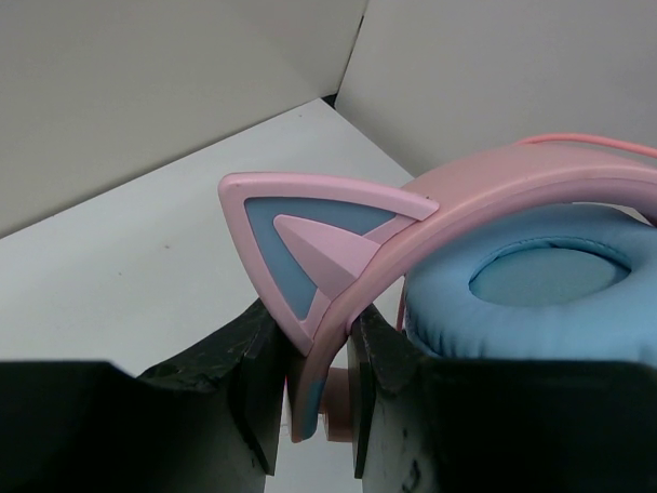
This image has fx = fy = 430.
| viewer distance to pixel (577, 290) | 112 millimetres |
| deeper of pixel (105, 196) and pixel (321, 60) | pixel (321, 60) |
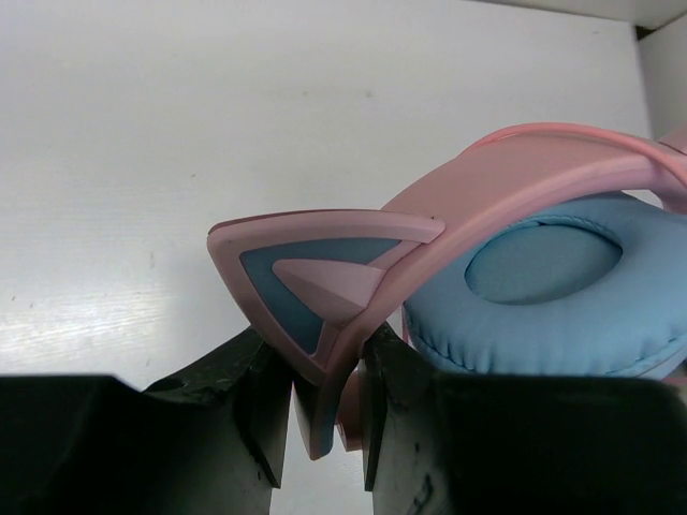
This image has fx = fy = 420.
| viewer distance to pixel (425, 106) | 555 millimetres |
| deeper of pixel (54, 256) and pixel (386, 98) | pixel (386, 98) |
